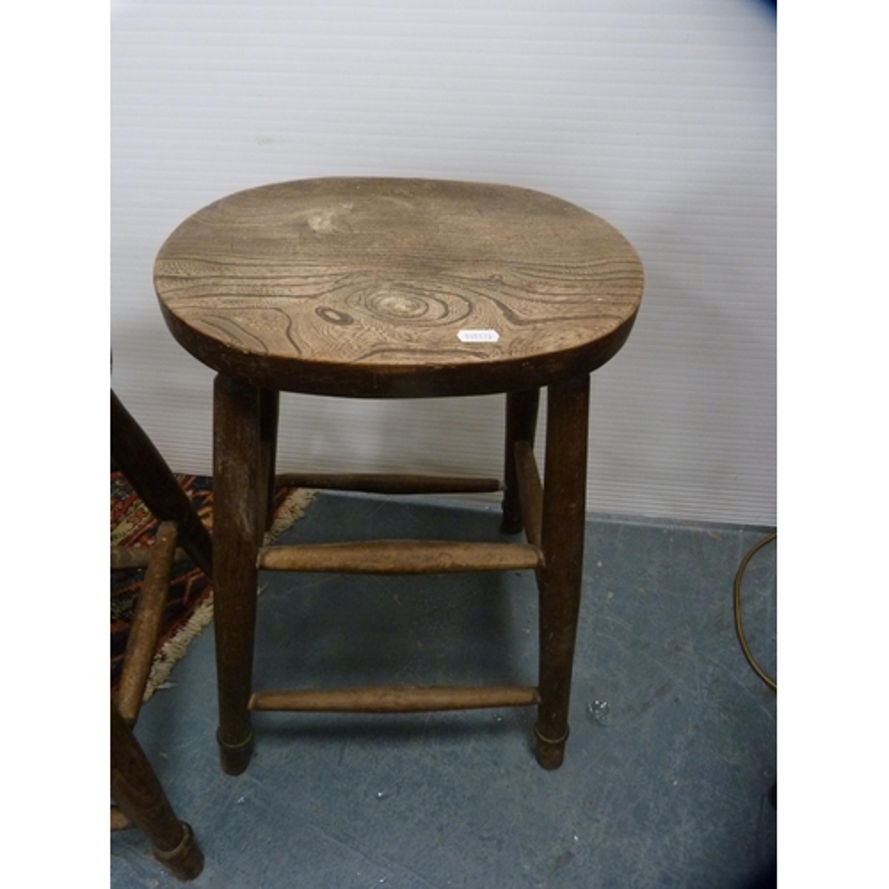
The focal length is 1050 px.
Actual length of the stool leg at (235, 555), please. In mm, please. 374
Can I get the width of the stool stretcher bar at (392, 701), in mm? 26
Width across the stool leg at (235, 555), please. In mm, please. 38
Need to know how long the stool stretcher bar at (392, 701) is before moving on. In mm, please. 299
